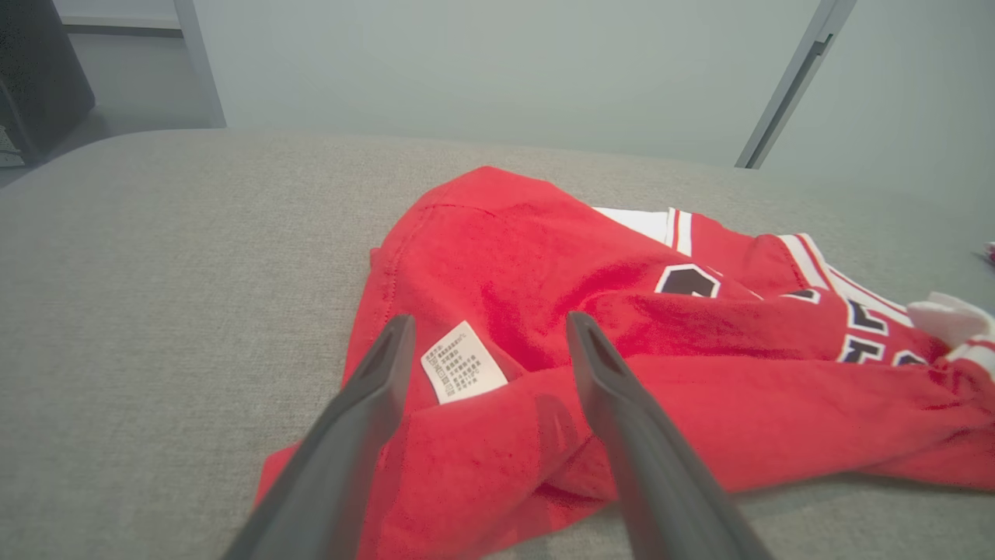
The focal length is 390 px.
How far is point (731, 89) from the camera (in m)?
0.670
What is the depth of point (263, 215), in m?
0.241
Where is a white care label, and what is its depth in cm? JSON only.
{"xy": [464, 374], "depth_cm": 14.4}
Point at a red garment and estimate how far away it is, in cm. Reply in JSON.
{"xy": [502, 255], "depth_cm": 18.9}
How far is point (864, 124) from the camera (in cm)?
72.7
